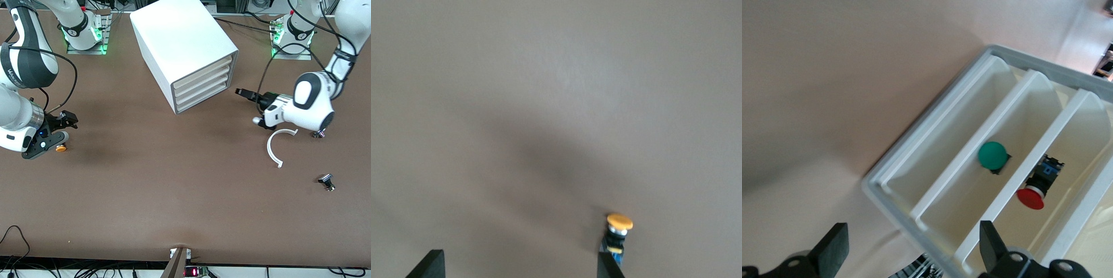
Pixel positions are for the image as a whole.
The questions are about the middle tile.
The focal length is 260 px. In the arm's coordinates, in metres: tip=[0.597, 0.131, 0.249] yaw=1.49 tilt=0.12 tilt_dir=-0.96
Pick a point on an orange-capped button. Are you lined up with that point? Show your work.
Orange-capped button: at (619, 233)
Spot straight below the gripper: (547, 169)
Gap right in the image ≈ 0.110 m
Gap up in the image ≈ -0.090 m
Image right, in the arm's axes = (cos(yaw), sin(yaw)) = (cos(1.49), sin(1.49)) = (0.081, 0.997)
Image up, in the arm's axes = (-sin(yaw), cos(yaw)) = (-0.997, 0.081)
Move = gap right × image right + gap up × image up = 0.110 × (0.081, 0.997) + (-0.090) × (-0.997, 0.081) = (0.099, 0.102) m
Goal = tip + move = (0.597, 0.131) + (0.099, 0.102) = (0.696, 0.233) m
Length of the move = √(0.099² + 0.102²) = 0.142 m
Lined up (within 0.02 m)? 0.142 ≥ 0.02, so no
